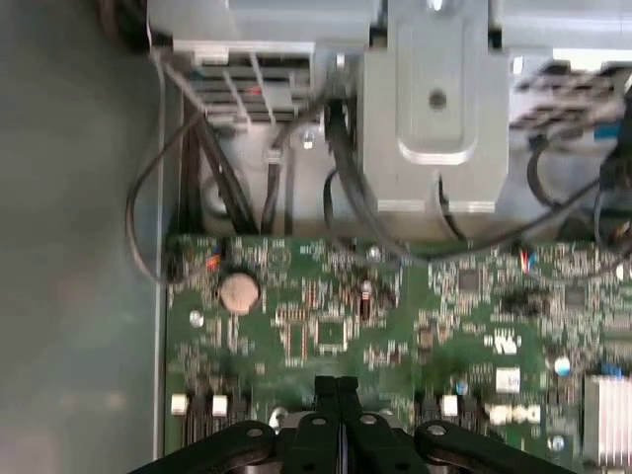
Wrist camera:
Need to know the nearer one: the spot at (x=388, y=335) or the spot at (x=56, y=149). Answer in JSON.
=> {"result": "spot at (x=56, y=149)"}
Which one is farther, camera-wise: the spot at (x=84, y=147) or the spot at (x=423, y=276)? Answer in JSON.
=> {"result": "spot at (x=423, y=276)"}
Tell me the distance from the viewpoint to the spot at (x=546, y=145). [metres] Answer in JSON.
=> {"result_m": 0.226}
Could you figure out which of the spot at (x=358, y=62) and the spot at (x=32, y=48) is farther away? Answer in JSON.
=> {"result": "spot at (x=358, y=62)"}
